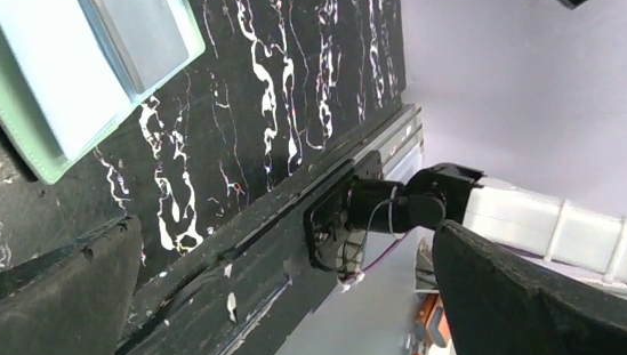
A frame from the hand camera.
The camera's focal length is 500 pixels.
Question: Please compute the straight-line distance between the point at x=375, y=144 and the point at x=155, y=301. (Unit: millimetres)
Answer: Roughly 408 mm in a straight line.

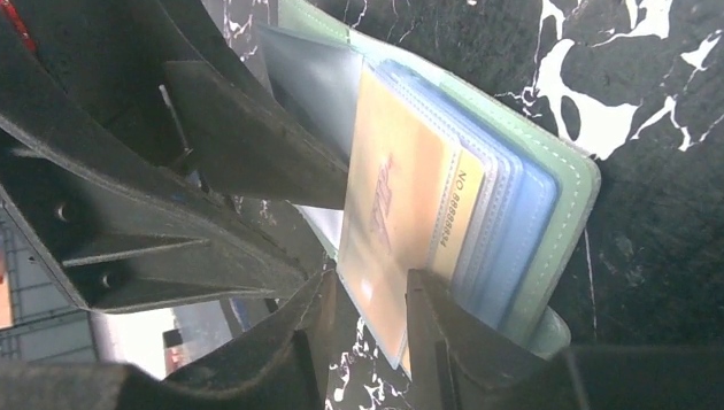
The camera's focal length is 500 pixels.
Question: Please compute the straight-line distance between the point at x=374, y=173 and the point at x=310, y=7. (Unit: millimetres)
Answer: Roughly 83 mm in a straight line.

